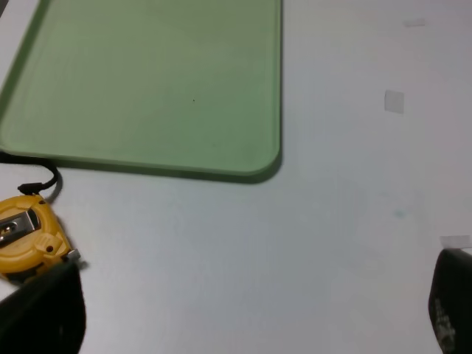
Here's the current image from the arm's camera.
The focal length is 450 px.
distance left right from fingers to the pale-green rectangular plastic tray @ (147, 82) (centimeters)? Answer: Left by 9.6 cm.
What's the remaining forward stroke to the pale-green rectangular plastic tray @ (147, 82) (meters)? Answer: 0.367 m.
